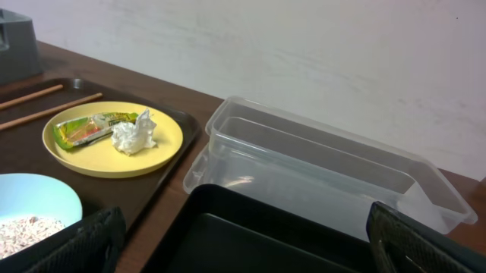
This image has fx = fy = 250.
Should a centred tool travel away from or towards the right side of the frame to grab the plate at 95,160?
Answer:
Away from
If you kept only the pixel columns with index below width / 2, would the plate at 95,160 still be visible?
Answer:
Yes
